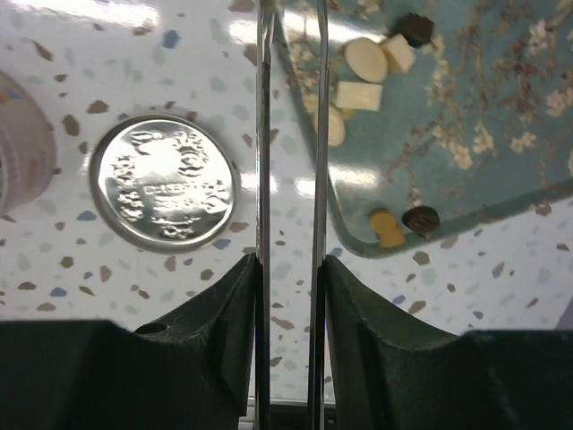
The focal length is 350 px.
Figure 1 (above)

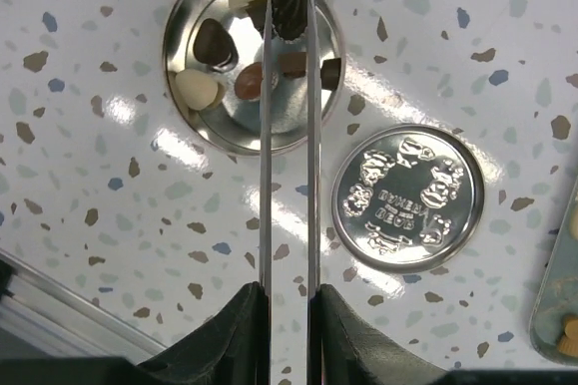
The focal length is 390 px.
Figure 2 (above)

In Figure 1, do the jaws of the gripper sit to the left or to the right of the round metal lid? Right
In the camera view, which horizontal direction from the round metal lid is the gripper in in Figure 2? Left
